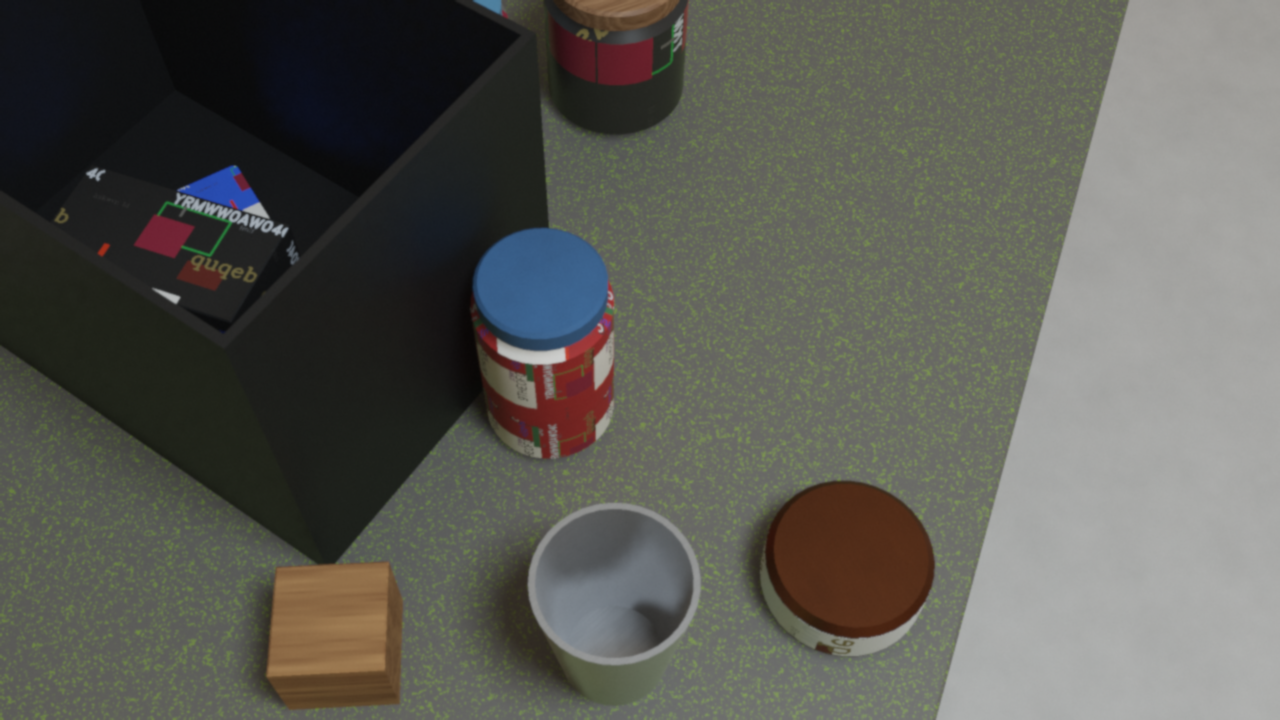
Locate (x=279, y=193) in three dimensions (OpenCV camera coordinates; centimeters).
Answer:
(-22.0, -10.1, 82.6)

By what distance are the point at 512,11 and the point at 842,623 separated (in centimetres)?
48.0

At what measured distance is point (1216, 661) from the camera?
1.363 metres

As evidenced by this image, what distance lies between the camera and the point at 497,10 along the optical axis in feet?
2.499

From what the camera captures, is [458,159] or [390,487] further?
[390,487]

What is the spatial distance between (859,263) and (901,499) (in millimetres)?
155

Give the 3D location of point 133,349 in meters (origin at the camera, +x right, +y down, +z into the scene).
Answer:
(-0.223, -0.005, 0.597)

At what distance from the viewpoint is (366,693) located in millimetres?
649

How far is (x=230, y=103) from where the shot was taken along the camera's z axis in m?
0.834

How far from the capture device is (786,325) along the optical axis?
786 millimetres

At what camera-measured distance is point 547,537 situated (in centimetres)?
61.0

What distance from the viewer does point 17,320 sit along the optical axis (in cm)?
69.4

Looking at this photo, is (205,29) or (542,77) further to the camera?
(542,77)

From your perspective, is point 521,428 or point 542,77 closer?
point 521,428

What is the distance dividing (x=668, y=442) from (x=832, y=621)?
14.3 centimetres

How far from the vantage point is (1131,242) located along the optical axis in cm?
163.3

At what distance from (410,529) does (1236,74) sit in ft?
4.822
